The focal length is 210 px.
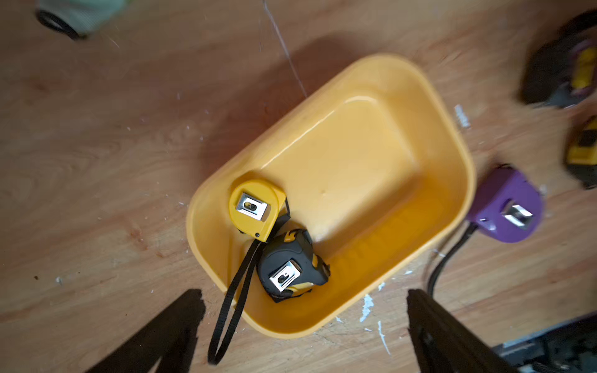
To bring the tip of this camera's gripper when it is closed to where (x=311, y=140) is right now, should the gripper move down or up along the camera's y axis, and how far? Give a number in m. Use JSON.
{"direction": "up", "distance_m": 0.095}

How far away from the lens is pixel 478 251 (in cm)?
26.7

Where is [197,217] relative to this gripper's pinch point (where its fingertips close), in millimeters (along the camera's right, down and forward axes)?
(-93, -21, 93)

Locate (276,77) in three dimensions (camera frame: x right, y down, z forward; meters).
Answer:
(-0.026, -0.108, 0.231)

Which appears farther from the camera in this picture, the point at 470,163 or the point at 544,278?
the point at 544,278

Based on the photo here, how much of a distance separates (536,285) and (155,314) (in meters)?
0.493

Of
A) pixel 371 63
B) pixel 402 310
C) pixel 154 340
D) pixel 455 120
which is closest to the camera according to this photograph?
pixel 154 340

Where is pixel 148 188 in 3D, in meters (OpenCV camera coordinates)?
(-0.174, 0.007, 0.239)

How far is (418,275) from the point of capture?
267mm

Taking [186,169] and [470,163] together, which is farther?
[186,169]

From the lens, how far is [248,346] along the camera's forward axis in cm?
26.9

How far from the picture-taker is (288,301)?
0.229m

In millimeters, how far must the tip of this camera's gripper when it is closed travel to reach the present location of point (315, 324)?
128

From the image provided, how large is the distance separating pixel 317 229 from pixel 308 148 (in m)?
0.090

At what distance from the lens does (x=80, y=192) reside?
0.773 ft

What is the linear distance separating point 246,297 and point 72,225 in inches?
8.79

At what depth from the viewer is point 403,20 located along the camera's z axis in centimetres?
22.9

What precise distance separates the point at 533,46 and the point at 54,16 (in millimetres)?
491

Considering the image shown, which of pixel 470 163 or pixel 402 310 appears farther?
pixel 402 310

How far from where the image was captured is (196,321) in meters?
0.093

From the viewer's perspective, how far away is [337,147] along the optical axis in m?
0.241

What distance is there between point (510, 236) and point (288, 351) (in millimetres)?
296

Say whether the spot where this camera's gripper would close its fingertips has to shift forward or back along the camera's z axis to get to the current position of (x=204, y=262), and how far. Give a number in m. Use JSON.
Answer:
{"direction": "forward", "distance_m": 0.088}

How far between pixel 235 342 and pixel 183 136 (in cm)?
24.7

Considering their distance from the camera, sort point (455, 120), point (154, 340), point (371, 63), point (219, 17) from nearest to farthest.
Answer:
point (154, 340), point (371, 63), point (219, 17), point (455, 120)

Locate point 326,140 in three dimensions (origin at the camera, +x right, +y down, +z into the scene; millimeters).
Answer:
(30, -44, 240)

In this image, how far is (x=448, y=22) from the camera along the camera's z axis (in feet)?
0.760
